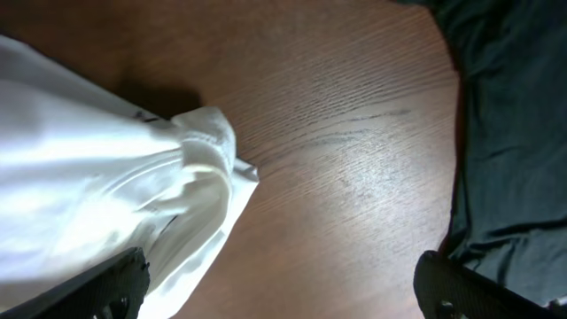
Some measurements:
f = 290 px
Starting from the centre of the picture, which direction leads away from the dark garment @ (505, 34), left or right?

Left.

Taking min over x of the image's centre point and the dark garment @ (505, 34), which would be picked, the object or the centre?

The centre.

